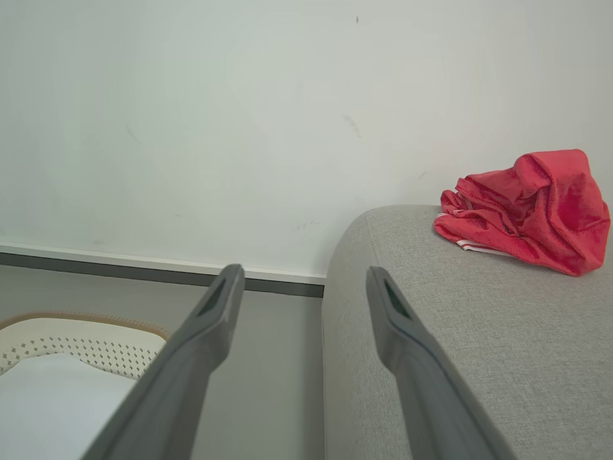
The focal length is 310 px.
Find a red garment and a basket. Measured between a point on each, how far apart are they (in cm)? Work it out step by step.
Red garment: pixel (527, 211), depth ≈ 34.1 cm
Basket: pixel (115, 344), depth ≈ 50.6 cm
Gap across the image ≈ 59.9 cm
Depth gap = 50.6 − 34.1 = 16.5 cm
Total distance = √(gap across the image² + depth gap²) = √(59.9² + 16.5²) = 62.1 cm
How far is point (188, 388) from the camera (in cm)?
6.7
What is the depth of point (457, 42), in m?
0.51
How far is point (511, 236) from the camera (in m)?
0.35
